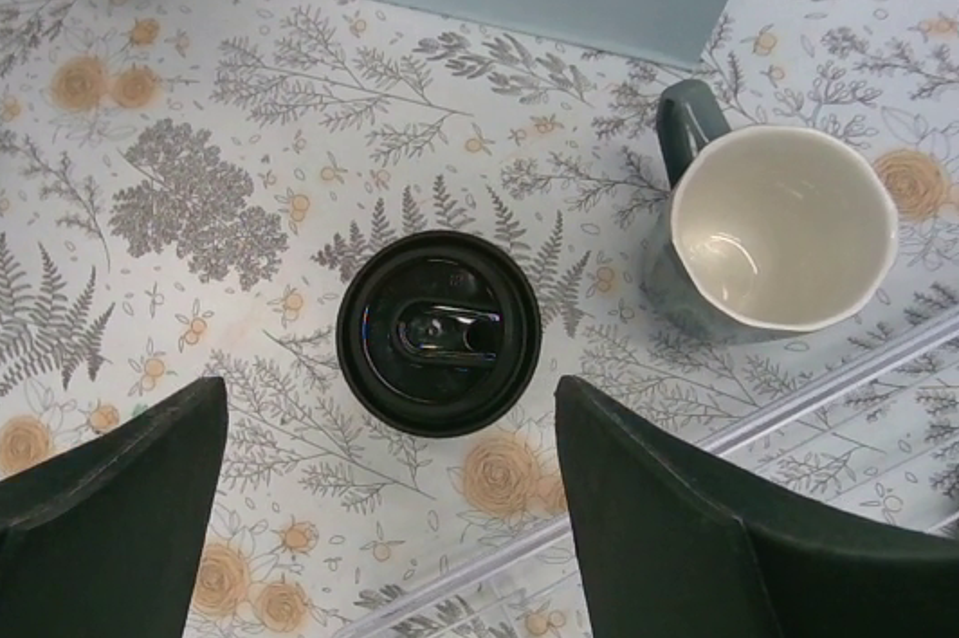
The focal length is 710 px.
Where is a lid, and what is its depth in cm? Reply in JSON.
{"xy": [440, 330], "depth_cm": 29.5}
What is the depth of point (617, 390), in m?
0.382
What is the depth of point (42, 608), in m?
0.073
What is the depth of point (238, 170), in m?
0.439
